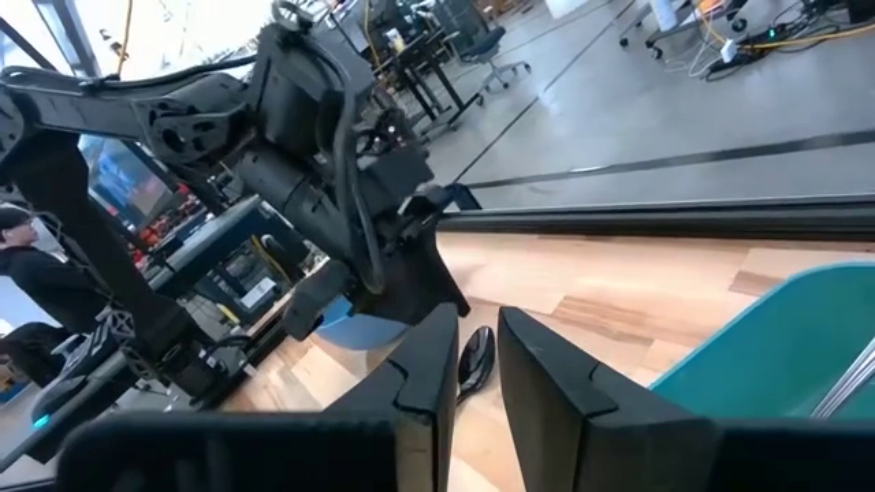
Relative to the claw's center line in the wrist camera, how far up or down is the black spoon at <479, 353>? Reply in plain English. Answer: A correction of 0.145 meters down.
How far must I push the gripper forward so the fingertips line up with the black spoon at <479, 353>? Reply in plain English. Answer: Roughly 0.203 meters ahead of the tips.
